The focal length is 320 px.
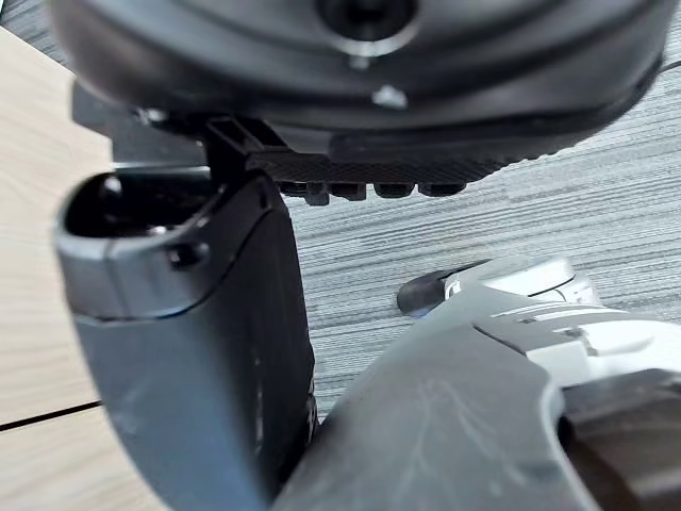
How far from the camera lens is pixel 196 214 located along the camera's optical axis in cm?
4.6

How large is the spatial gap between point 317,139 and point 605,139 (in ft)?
2.253

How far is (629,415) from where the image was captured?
0.199ft

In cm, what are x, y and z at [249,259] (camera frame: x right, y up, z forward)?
(-1.5, 0.0, 5.0)

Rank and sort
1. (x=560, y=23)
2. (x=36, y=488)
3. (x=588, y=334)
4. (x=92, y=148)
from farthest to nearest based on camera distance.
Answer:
(x=92, y=148), (x=36, y=488), (x=588, y=334), (x=560, y=23)

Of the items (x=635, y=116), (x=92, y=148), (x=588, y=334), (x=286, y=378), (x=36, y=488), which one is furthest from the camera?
(x=635, y=116)

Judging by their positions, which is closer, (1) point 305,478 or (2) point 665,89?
(1) point 305,478

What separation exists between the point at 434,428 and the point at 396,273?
55.2 centimetres

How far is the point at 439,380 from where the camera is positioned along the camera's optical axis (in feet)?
0.254

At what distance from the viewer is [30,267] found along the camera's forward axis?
0.352 metres

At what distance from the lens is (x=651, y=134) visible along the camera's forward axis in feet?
1.703

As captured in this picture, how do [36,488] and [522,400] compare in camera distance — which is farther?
[36,488]

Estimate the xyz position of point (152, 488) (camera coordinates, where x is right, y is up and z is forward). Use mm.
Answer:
(-32, -38, 52)

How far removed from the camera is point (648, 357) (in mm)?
90

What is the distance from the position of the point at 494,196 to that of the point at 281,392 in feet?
1.995

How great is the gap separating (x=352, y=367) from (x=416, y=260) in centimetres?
23.9

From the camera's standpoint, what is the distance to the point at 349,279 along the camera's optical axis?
25.14 inches

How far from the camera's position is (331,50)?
0.042 metres

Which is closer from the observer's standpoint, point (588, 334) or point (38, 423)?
point (588, 334)

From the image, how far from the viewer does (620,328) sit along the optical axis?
99mm

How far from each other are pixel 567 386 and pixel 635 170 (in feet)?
2.129

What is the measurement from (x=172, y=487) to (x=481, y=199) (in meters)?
0.620

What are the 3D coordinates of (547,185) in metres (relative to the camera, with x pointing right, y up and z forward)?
(0.351, 0.133, 0.555)
